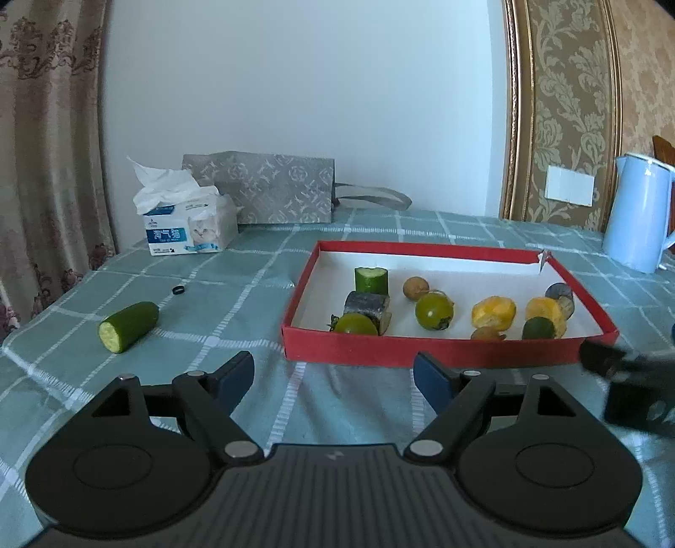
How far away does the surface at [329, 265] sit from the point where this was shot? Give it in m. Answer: 0.404 m
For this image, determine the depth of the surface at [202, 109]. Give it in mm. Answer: 776 mm
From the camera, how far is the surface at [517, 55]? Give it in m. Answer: 0.531 m
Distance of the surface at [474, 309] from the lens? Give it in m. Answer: 0.289 m
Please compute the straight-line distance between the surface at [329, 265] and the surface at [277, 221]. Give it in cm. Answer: 19.3 cm
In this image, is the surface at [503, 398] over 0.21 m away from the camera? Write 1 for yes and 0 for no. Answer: 0
